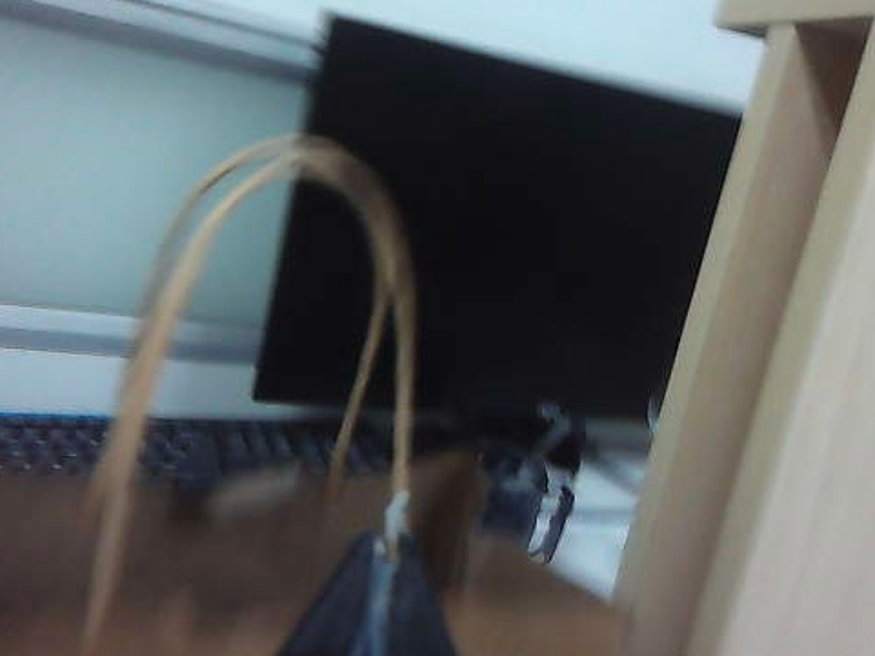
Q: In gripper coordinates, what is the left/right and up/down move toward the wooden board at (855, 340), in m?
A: Right 0.117 m, down 0.062 m
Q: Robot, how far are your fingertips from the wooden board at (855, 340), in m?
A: Roughly 0.183 m
